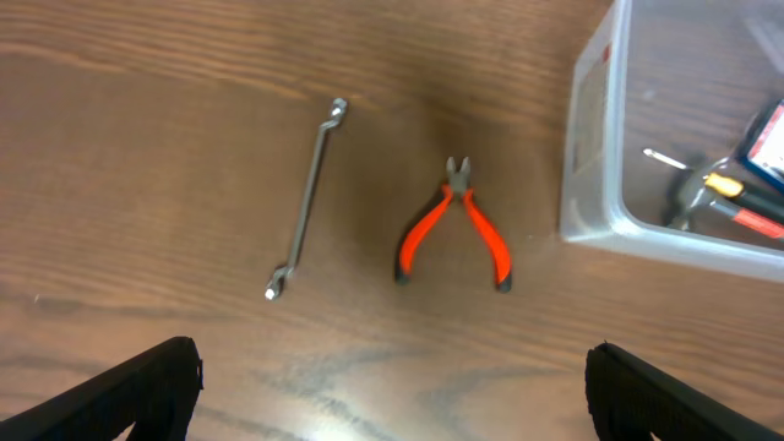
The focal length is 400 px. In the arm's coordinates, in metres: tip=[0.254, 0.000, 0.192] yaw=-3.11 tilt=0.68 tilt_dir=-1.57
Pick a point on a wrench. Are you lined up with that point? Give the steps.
Wrench: pixel (284, 270)
Going straight down, the gripper lands at: (385, 327)
Error right in the picture ≈ -0.077 m
Error up in the picture ≈ 0.041 m
Picture right, in the arm's axes = (cos(yaw), sin(yaw)) = (cos(-3.11), sin(-3.11)) = (-1.000, -0.032)
Picture up, in the arm's axes = (-sin(yaw), cos(yaw)) = (0.032, -1.000)
Move = error right × picture right + error up × picture up = -0.077 × (-1.000, -0.032) + 0.041 × (0.032, -1.000) = (0.078, -0.039) m
Goal = tip + move = (0.254, 0.000) + (0.078, -0.039) = (0.332, -0.039) m
Length of the move = √(0.078² + (-0.039)²) = 0.087 m
Lined up (within 0.02 m)? 0.087 ≥ 0.02, so no
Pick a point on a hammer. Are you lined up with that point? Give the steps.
Hammer: pixel (703, 191)
Going straight down, the gripper lands at: (385, 327)
Error right in the picture ≈ 0.245 m
Error up in the picture ≈ 0.102 m
Picture right, in the arm's axes = (cos(yaw), sin(yaw)) = (cos(-3.11), sin(-3.11)) = (-1.000, -0.032)
Picture up, in the arm's axes = (-sin(yaw), cos(yaw)) = (0.032, -1.000)
Move = error right × picture right + error up × picture up = 0.245 × (-1.000, -0.032) + 0.102 × (0.032, -1.000) = (-0.242, -0.110) m
Goal = tip + move = (0.254, 0.000) + (-0.242, -0.110) = (0.012, -0.110) m
Length of the move = √((-0.242)² + (-0.110)²) = 0.266 m
Lined up (within 0.02 m)? 0.266 ≥ 0.02, so no
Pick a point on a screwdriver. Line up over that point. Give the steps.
Screwdriver: pixel (752, 197)
Going straight down, the gripper lands at: (385, 327)
Error right in the picture ≈ 0.281 m
Error up in the picture ≈ 0.098 m
Picture right, in the arm's axes = (cos(yaw), sin(yaw)) = (cos(-3.11), sin(-3.11)) = (-1.000, -0.032)
Picture up, in the arm's axes = (-sin(yaw), cos(yaw)) = (0.032, -1.000)
Move = error right × picture right + error up × picture up = 0.281 × (-1.000, -0.032) + 0.098 × (0.032, -1.000) = (-0.278, -0.107) m
Goal = tip + move = (0.254, 0.000) + (-0.278, -0.107) = (-0.024, -0.107) m
Length of the move = √((-0.278)² + (-0.107)²) = 0.298 m
Already lined up (within 0.02 m)? 0.298 ≥ 0.02, so no
